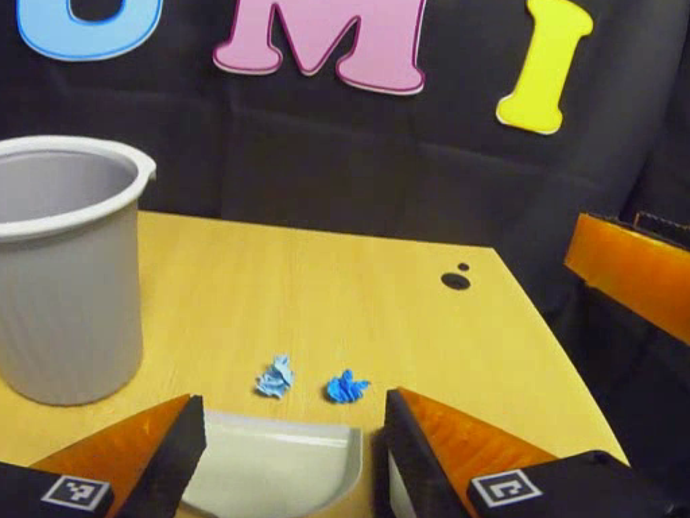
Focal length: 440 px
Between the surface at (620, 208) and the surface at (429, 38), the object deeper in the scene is the surface at (620, 208).
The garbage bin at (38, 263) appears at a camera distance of 0.222m.
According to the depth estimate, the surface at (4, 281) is 0.216m from the camera.
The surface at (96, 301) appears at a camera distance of 0.278m.
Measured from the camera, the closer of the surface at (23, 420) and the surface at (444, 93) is the surface at (23, 420).
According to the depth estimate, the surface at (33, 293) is 0.232m from the camera.
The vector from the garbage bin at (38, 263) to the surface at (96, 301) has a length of 0.065m.
